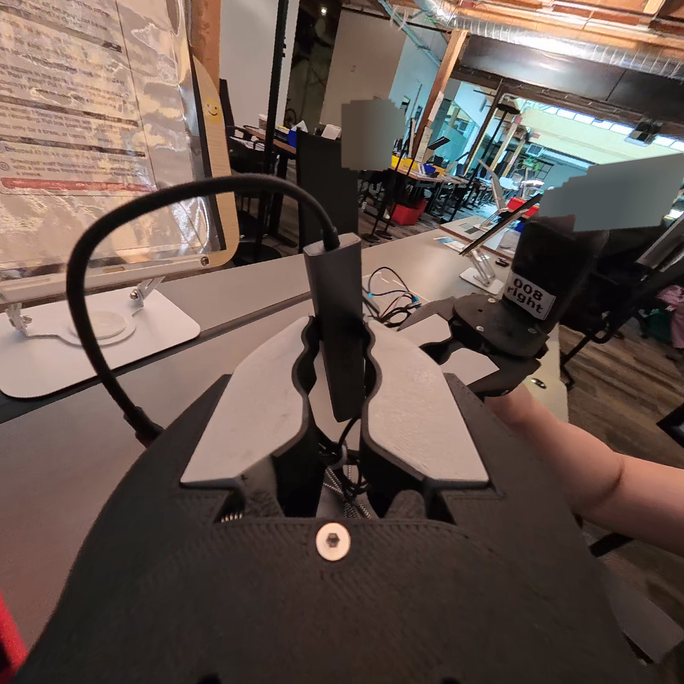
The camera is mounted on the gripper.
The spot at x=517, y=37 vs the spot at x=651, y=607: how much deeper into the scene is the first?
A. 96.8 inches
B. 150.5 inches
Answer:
B
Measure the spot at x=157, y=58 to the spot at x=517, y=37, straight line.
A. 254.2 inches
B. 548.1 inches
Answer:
A
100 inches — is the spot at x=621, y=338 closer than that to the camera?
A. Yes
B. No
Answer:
B
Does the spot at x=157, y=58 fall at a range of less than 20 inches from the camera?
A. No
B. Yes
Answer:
B
